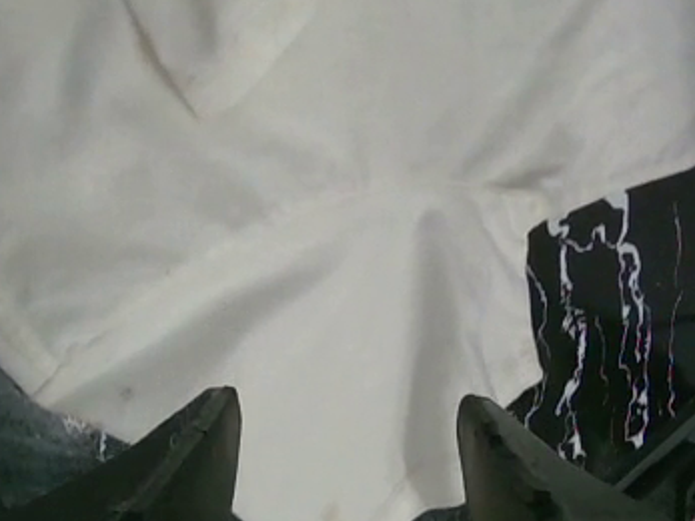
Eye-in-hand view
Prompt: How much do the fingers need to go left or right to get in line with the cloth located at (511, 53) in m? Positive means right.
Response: 0.065

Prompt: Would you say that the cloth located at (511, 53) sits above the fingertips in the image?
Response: yes

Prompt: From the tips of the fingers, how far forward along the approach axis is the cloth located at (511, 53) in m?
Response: 0.210

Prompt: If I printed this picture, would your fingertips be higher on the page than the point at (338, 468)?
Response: yes

